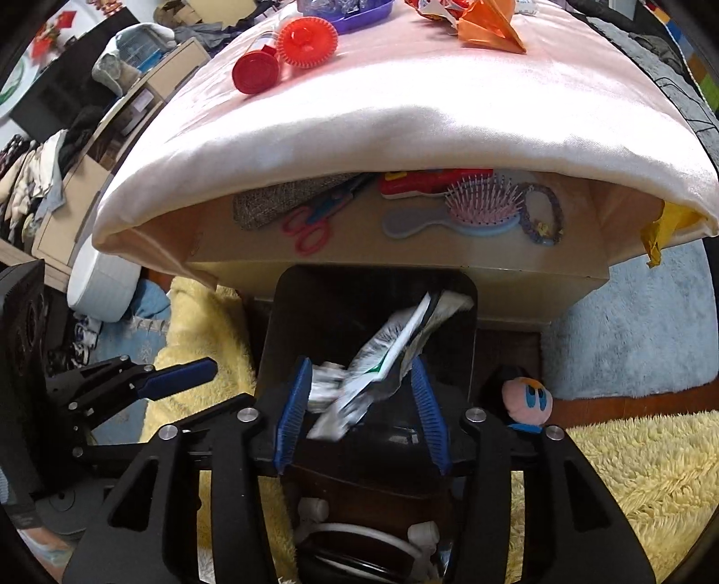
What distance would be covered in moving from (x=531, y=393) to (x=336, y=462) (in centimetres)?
25.8

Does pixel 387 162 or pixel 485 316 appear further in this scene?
pixel 485 316

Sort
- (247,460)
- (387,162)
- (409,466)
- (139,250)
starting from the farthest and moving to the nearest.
(139,250), (409,466), (387,162), (247,460)

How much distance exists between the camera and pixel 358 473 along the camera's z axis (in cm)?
19.5

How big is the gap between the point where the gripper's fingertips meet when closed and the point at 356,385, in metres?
0.027

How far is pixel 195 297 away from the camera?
453 millimetres

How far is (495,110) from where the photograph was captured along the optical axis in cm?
7.7

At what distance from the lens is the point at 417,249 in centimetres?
23.7

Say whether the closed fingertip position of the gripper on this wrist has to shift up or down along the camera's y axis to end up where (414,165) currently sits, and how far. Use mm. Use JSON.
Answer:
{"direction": "up", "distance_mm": 89}

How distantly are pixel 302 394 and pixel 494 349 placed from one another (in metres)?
0.373

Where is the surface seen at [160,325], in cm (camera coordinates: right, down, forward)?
(-58.0, 8.5, 65.7)

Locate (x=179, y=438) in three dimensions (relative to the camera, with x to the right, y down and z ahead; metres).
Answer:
(-0.054, 0.043, 0.062)

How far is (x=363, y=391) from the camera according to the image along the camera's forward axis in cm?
14.9

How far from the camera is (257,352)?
50.4 cm

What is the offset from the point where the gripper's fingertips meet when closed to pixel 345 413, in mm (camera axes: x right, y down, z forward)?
(-9, 30, 16)

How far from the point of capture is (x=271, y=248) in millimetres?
288

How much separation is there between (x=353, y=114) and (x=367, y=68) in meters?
0.035

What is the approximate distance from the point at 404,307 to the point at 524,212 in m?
0.141

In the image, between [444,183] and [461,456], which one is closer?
[461,456]

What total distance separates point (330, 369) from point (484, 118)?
157 millimetres

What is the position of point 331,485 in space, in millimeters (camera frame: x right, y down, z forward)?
(-47, 325, 391)

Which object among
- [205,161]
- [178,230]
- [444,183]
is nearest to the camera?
[205,161]

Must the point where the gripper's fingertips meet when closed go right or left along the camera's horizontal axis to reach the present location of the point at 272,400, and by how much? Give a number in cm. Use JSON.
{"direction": "left", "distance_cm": 3.0}

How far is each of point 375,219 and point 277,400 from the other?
20.7 cm

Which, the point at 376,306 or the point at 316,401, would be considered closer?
the point at 316,401

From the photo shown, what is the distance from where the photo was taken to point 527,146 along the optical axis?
0.247 feet

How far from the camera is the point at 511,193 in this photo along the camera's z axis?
211 millimetres
